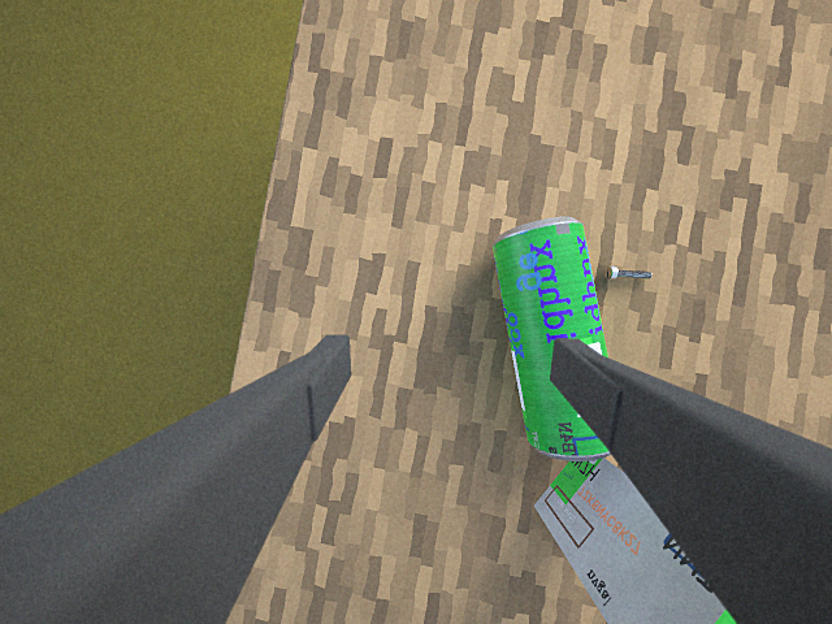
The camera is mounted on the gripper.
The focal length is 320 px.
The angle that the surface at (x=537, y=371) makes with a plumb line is 41°.
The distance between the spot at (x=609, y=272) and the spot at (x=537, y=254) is 7.9 cm.
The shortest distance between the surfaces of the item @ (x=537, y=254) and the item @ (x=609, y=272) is 2.9 cm.
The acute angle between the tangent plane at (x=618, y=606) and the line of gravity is 0°.
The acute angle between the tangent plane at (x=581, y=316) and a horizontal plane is 14°.
